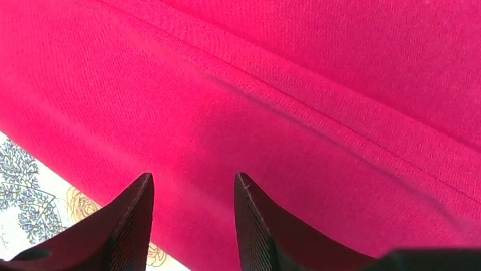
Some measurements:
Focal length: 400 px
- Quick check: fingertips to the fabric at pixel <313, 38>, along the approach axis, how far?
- It's 4.5 cm.
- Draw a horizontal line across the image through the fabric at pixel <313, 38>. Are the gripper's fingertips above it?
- No.
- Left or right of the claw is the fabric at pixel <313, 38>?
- I'm going with right.
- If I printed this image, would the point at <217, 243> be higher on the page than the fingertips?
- No.
